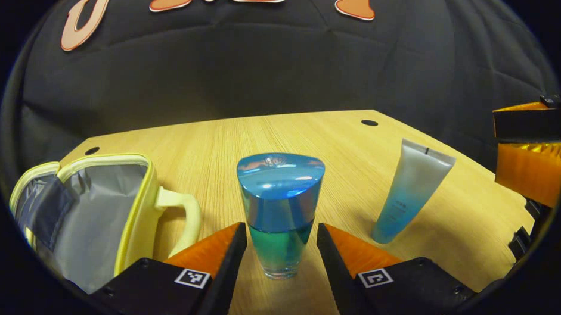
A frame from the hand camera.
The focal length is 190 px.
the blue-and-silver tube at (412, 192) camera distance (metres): 0.139
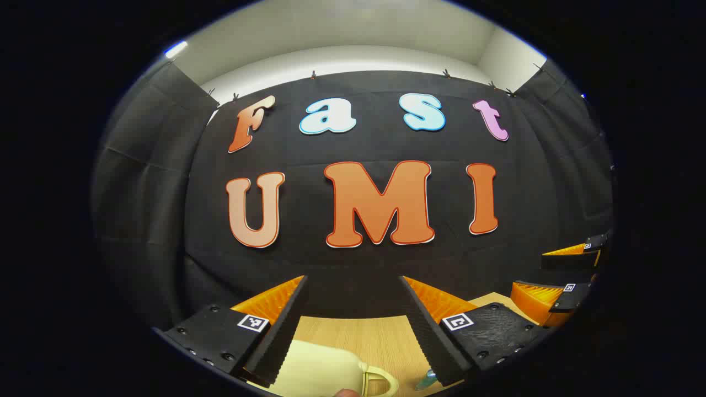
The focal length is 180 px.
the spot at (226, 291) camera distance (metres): 0.614
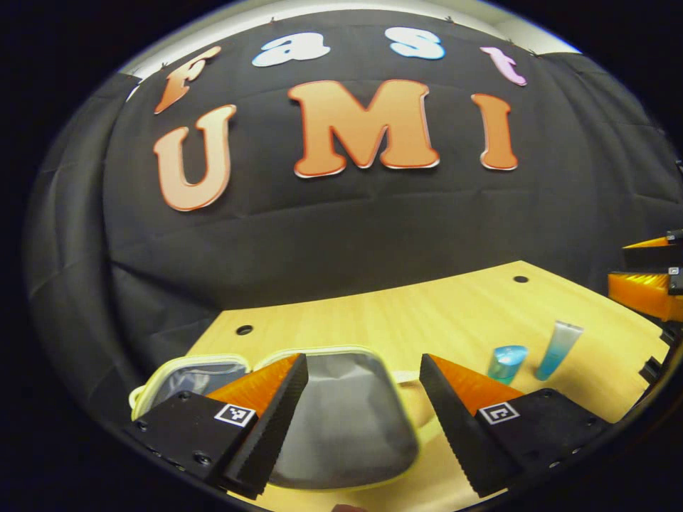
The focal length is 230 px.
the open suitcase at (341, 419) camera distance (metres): 0.262
